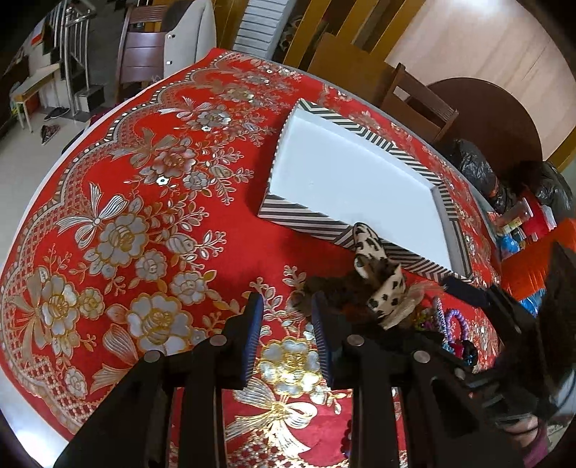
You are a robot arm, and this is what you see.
Q1. Which object has the greater depth, point <158, 188> or point <321, 190>?
A1. Point <321, 190>.

Q2. Estimate the camera's range to point <465, 229>. Give it in metres.
A2. 0.396 m.

Q3. At what distance from the camera does point <169, 238> appear? Give it in metres.
A3. 0.171 m.

Q4. Checking: how far is point <364, 149> from my camera right now? Give it in metres.
A4. 0.350 m.

Q5. How long would a straight line from point <364, 149> to point <465, 229> be? Give it in metres.
A5. 0.312 m.

Q6. please estimate depth for point <286, 298>
Give it in metres.
A6. 0.184 m.

Q7. How far are point <286, 298> and point <169, 238> from each other? Give it in metres.
A7. 0.114 m.

